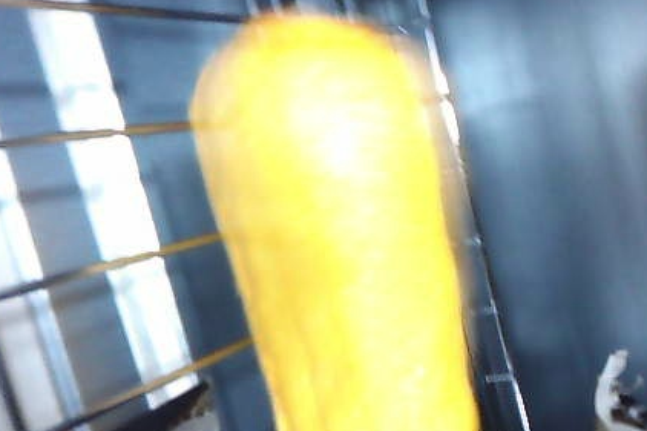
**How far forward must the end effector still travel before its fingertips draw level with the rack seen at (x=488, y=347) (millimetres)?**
Approximately 146 millimetres.

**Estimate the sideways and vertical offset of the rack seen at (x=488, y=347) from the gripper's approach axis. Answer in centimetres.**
3.3 centimetres right; 6.5 centimetres down.

